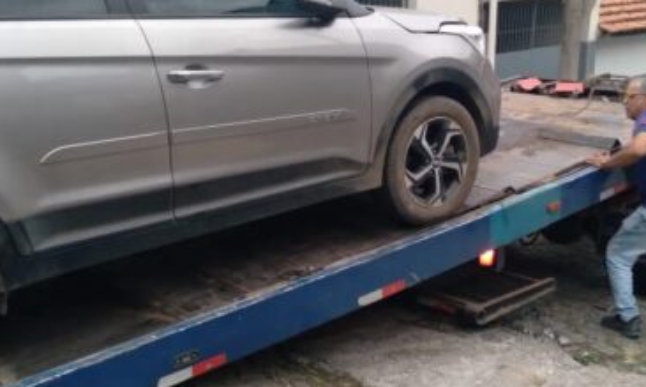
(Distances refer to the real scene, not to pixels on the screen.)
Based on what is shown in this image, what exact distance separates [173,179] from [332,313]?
1099 millimetres

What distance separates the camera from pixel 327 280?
410 centimetres

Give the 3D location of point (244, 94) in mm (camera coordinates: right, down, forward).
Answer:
(-336, -424, 3723)

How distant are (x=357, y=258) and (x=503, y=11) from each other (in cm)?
1072

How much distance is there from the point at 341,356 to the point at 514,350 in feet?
3.46

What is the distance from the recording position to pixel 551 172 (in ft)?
18.4

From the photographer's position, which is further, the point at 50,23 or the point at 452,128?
the point at 452,128

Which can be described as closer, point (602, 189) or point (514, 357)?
point (514, 357)

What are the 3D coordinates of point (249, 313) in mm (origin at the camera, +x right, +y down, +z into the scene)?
(-322, 530, 3844)

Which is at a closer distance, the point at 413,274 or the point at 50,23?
the point at 50,23

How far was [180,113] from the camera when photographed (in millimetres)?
3528

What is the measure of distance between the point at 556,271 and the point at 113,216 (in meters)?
4.48

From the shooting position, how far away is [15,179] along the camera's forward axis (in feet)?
10.4

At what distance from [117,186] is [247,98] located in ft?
2.27

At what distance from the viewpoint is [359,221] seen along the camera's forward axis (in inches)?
192

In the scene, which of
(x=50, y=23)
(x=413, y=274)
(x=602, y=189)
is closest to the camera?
(x=50, y=23)

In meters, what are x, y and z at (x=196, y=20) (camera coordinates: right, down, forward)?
(-0.53, -0.72, 3.63)

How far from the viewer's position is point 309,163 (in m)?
4.09

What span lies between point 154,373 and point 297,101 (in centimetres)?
134

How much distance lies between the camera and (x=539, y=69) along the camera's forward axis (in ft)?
50.6

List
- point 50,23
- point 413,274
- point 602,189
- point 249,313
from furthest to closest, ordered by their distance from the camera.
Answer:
point 602,189, point 413,274, point 249,313, point 50,23

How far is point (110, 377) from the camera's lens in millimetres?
3497

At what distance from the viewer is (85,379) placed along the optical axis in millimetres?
3434
